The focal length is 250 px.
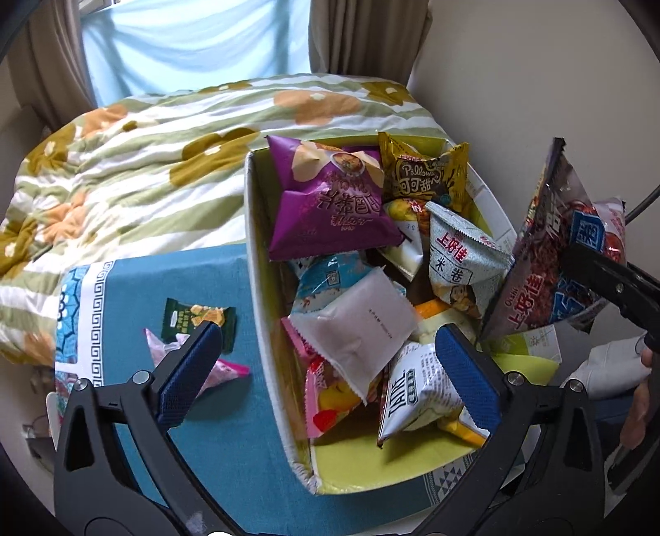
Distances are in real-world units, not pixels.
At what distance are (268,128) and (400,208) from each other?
634mm

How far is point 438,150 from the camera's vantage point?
0.28m

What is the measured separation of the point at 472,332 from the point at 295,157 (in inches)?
9.16

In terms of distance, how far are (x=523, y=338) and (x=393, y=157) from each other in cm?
23.5

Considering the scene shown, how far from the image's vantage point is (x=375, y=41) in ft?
2.74

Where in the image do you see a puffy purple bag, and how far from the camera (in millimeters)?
(326, 202), 202 millimeters

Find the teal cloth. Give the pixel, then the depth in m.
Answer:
(165, 280), 0.288 m

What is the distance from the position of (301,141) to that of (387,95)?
925mm

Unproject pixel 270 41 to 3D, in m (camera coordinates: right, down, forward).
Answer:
(-0.285, -1.057, 0.813)

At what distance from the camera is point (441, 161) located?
9.25 inches

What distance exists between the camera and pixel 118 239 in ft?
1.60

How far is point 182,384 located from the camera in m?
0.07

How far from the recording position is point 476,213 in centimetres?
25.1

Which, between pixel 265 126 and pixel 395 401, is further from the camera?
pixel 265 126

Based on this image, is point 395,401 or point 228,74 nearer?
point 395,401

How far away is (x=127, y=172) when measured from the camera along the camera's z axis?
589 millimetres

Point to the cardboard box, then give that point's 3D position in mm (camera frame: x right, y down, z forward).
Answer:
[264,330], at (-42, 40, 154)

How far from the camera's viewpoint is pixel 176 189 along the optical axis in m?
0.56

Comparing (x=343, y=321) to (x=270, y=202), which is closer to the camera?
(x=343, y=321)

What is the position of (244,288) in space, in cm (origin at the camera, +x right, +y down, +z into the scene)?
(-10.4, 2.5, 29.6)
